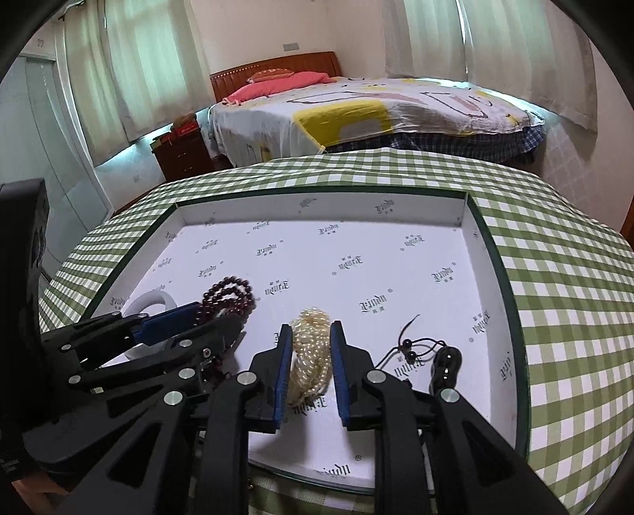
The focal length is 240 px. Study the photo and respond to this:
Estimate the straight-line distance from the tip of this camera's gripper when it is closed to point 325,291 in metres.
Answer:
0.05

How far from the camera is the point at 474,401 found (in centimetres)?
9.5

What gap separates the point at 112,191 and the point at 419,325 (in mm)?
2778

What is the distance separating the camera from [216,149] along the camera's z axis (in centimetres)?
197.5

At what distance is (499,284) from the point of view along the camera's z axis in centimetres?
11.2

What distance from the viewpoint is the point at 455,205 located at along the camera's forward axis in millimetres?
179

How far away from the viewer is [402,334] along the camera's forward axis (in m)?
0.14

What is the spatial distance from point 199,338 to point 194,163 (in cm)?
213.0

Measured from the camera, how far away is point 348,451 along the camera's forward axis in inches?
3.75

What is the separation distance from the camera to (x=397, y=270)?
0.17 metres

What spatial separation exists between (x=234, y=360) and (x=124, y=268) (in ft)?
0.56

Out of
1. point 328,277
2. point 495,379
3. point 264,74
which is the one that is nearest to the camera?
point 495,379

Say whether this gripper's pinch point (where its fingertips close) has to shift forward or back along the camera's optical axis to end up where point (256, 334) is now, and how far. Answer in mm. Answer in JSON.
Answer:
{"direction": "forward", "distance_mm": 26}

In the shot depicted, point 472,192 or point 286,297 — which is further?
point 472,192

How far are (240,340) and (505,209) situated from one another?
28.8 centimetres

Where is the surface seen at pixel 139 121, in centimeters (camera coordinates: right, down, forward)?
(-152.0, -135.3, 144.6)

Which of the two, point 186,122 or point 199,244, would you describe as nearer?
point 199,244

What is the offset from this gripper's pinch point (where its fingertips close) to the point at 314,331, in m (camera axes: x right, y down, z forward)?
(0.001, -0.003, 0.005)

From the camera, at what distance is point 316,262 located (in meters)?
0.19

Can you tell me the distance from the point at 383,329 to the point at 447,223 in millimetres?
124

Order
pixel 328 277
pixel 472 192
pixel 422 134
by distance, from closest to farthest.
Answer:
pixel 328 277
pixel 472 192
pixel 422 134

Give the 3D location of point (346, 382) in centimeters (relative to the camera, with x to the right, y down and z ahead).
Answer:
(1.2, 3.5, 7.2)

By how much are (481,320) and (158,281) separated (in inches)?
11.14

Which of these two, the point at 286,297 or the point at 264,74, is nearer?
the point at 286,297

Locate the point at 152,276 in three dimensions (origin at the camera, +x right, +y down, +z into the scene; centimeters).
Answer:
(-17.1, 0.4, 22.4)

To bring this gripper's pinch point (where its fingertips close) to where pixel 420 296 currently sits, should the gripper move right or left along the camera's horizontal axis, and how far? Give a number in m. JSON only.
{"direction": "right", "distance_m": 0.074}

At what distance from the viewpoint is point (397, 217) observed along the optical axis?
0.676 feet
